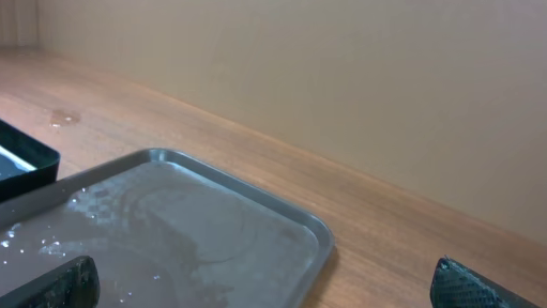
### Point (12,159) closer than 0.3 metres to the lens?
no

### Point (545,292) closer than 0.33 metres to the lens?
no

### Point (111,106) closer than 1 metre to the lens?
yes

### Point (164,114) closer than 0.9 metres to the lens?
yes

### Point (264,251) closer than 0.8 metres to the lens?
yes

